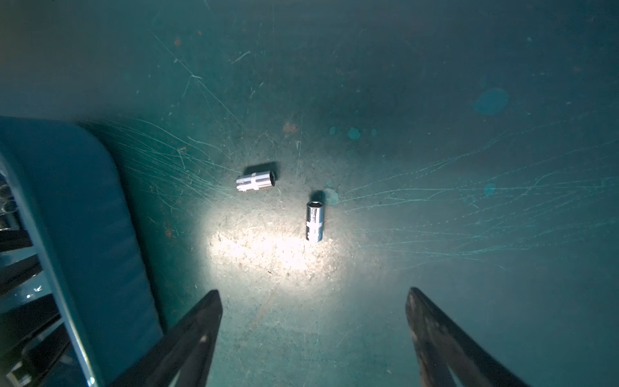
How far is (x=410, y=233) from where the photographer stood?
0.160m

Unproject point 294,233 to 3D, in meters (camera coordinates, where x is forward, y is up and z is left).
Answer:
(0.171, -0.034, 0.010)

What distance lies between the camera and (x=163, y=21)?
5.81 inches

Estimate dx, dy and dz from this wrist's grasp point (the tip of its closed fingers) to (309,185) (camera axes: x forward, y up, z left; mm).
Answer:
(66, 52, 0)

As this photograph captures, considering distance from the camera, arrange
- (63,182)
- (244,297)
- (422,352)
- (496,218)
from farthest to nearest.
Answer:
(244,297), (496,218), (63,182), (422,352)

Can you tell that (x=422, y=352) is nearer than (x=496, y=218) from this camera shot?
Yes

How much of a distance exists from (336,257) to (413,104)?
116 mm

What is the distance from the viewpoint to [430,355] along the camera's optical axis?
82 millimetres

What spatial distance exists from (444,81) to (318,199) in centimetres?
10.9

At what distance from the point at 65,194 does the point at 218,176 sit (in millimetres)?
87

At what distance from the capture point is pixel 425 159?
148 millimetres

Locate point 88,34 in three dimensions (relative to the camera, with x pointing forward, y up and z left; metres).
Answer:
(0.155, 0.102, 0.157)

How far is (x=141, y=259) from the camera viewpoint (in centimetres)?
18.6

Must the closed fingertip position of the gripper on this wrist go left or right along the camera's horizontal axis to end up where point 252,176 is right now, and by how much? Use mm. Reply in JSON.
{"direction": "left", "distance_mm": 41}

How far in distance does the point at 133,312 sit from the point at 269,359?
4.77 inches

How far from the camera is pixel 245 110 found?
0.507 feet

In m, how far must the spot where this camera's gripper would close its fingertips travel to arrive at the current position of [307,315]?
0.106

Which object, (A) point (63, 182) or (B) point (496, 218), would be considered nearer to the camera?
(A) point (63, 182)

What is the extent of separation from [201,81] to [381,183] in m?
0.145

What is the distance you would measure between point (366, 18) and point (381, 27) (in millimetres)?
11

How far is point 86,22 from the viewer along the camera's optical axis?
15.3 centimetres

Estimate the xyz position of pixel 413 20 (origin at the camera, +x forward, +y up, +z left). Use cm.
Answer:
(13.2, 9.5, -6.4)

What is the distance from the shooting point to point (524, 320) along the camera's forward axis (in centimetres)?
16.5

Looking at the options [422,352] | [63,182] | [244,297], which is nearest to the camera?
[422,352]

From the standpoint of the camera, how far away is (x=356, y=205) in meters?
0.160

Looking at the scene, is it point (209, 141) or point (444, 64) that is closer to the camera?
point (444, 64)

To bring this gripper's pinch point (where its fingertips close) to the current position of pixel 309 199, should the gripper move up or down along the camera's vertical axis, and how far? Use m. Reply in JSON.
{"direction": "up", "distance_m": 0.042}
